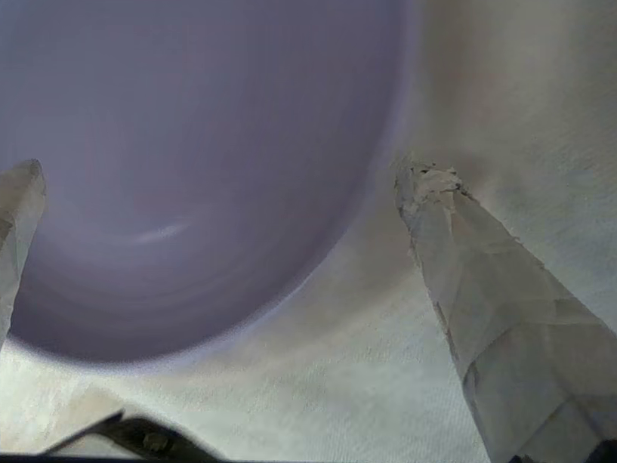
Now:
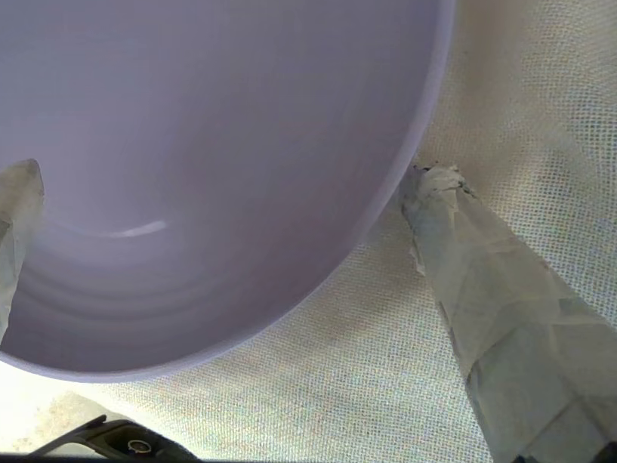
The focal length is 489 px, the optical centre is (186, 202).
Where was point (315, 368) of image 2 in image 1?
[300, 361]
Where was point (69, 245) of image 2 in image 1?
[83, 247]
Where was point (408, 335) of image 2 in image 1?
[382, 331]
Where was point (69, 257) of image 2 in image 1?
[84, 259]
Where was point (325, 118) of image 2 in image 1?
[310, 136]
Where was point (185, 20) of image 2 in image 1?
[188, 45]
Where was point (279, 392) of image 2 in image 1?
[269, 382]
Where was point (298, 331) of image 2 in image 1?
[286, 327]
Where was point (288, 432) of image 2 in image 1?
[276, 419]
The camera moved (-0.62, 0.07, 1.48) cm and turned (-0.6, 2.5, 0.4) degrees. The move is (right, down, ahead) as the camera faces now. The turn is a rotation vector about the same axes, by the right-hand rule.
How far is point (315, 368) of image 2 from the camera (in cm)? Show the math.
Match in image 1: (300, 361)
Lens distortion: small
With the camera's turn undone = (300, 361) rotated by (0.6, -2.5, -0.4) degrees = (278, 353)
Disparity in x = 278 - 315 = -37 px
Pixels from centre = 278 - 186 = 92 px
Depth = (focal length × move right - pixels from centre × move ahead) / disparity = (489 × (-0.62) - 92 × 1.48) / (-37) = (-303.18 - 136.16) / (-37) = -439.34 / (-37) = 11.9 cm
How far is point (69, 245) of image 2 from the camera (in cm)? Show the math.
Match in image 1: (83, 247)
Lens distortion: small
With the camera's turn undone = (83, 247) rotated by (0.6, -2.5, -0.4) degrees = (61, 243)
Disparity in x = 61 - 69 = -8 px, too small to triangulate
Estimated depth ≈ 16.0 cm
